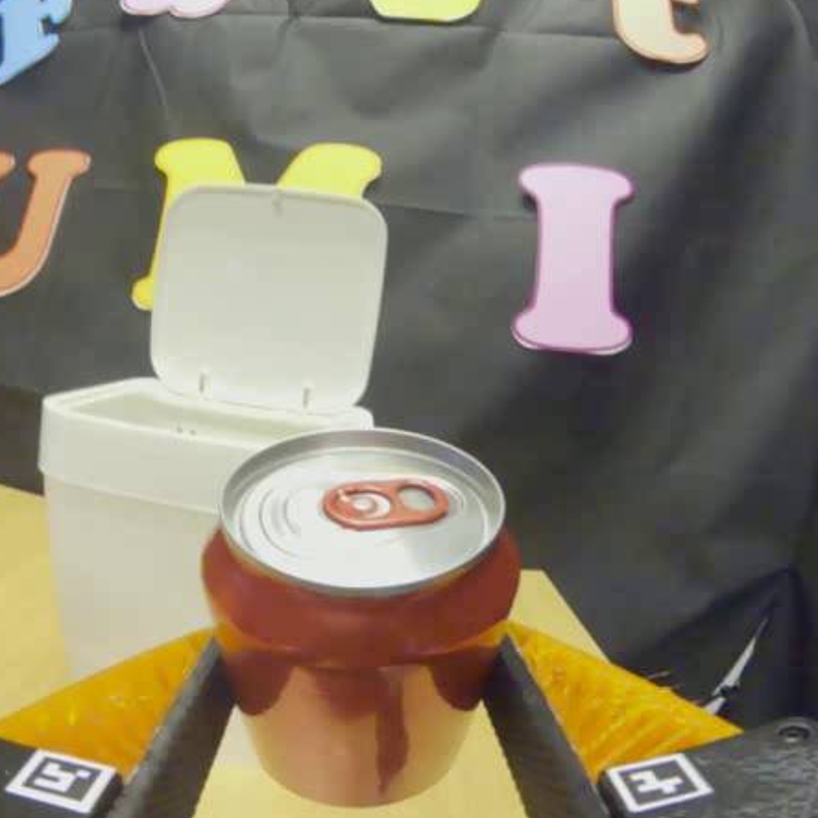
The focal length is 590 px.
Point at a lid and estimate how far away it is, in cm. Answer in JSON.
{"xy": [264, 252], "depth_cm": 47.7}
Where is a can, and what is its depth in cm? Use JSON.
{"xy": [364, 547], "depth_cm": 10.0}
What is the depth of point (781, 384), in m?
0.722
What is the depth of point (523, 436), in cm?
79.6
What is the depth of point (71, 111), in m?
0.848
